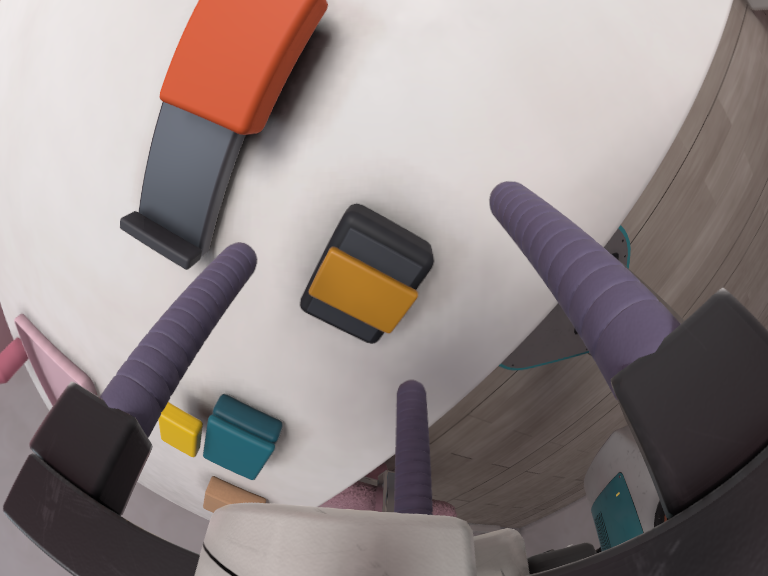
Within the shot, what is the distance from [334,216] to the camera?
0.737ft

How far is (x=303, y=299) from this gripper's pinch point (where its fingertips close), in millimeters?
103

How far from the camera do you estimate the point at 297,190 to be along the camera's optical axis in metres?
0.216

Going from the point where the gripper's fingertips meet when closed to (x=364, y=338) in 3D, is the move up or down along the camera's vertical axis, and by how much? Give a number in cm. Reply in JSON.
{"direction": "down", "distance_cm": 3.7}

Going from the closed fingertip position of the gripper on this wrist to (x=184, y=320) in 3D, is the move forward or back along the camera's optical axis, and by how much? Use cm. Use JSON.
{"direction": "back", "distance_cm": 6.1}

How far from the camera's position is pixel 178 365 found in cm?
7.2

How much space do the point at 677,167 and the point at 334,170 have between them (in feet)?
4.569

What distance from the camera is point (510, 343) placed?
0.274m

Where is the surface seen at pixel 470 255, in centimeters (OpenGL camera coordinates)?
(6.7, 2.5, -23.3)

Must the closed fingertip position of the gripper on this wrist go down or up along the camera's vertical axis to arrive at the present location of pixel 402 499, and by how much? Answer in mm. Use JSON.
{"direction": "down", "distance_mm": 89}

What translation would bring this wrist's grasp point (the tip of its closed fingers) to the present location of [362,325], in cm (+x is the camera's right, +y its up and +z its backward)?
(-1.6, -2.7, -8.5)

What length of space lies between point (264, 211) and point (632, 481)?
1.831 feet

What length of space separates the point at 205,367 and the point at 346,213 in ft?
0.893

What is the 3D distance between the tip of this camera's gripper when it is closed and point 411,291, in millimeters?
66

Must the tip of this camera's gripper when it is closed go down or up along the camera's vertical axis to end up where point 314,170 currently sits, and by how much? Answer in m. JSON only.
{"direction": "up", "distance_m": 0.085}

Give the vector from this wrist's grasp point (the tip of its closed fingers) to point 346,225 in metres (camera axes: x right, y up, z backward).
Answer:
(-0.024, 0.040, -0.051)

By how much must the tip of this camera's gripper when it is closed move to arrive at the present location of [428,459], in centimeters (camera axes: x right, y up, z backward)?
(2.1, -7.9, 1.3)

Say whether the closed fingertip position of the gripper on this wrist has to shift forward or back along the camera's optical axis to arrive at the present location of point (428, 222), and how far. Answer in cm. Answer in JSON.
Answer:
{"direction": "forward", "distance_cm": 8.2}

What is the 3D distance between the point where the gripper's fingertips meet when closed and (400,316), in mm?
76

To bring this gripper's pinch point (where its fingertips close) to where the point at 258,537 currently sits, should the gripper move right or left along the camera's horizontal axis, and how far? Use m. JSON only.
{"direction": "left", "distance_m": 0.017}
